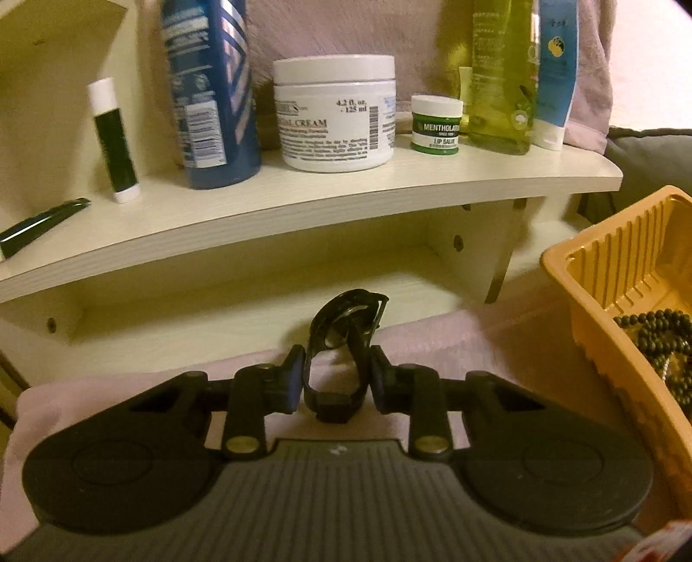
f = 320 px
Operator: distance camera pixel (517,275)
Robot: 231 millimetres
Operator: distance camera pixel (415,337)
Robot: 187 millimetres
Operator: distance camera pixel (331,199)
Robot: 128 millimetres
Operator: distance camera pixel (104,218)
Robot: 133 millimetres
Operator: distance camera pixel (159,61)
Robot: 131 millimetres
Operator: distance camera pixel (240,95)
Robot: 123 millimetres
